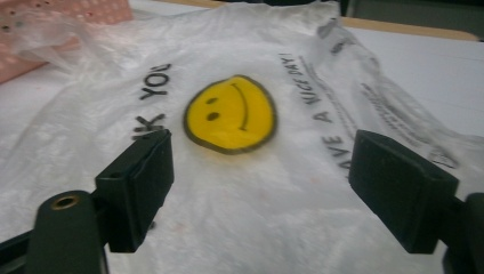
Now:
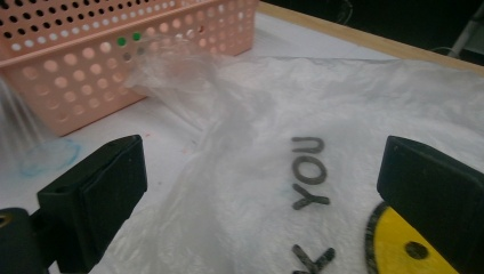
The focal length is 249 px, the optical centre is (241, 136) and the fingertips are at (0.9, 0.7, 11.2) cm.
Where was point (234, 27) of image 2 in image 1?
[109, 5]
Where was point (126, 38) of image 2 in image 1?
[1, 14]
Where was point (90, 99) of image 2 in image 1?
out of view
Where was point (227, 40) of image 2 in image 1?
[106, 16]
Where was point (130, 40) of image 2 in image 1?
[6, 15]
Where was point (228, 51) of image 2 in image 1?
[109, 25]
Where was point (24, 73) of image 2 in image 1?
out of view
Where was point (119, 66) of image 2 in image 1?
[2, 38]
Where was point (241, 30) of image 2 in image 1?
[116, 7]
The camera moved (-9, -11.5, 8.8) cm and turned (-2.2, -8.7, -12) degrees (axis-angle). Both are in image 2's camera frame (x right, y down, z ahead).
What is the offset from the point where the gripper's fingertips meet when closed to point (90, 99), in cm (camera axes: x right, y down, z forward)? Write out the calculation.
In image 1: out of view, so can't triangulate
Depth by eye ≈ 23.5 cm
Right of the camera = (x - centre x) × depth / focal length = (90 - 241) × 23.5 / 249 = -14.3 cm
Down from the camera = (y - centre y) × depth / focal length = (99 - 136) × 23.5 / 249 = -3.5 cm
From the fingertips = (right, down, depth) - fingertips = (-14.3, -3.5, 23.5) - (0.9, 0.7, 11.2) = (-15.2, -4.2, 12.3) cm
Between the fingers? no
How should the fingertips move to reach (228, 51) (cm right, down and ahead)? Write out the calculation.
In image 1: (109, 25)
Lens distortion: small
With the camera's turn undone = (109, 25) rotated by (2.2, 8.7, 12) degrees = (177, 0)
Shift in x = 177 - 228 = -51 px
Pixels from centre = 177 - 241 = -64 px
Depth = (focal length × move right - pixels from centre × move ahead) / shift = (249 × (-9) - (-64) × 8.8) / (-51) = (-2241 - (-563.2)) / (-51) = -1677.8 / (-51) = 32.9 cm
Right of the camera = (x - centre x) × depth / focal length = (228 - 241) × 32.9 / 249 = -1.7 cm
Down from the camera = (y - centre y) × depth / focal length = (51 - 136) × 32.9 / 249 = -11.2 cm
From the fingertips = (right, down, depth) - fingertips = (-1.7, -11.2, 32.9) - (0.9, 0.7, 11.2) = (-2.6, -11.9, 21.7) cm
Between the fingers? no
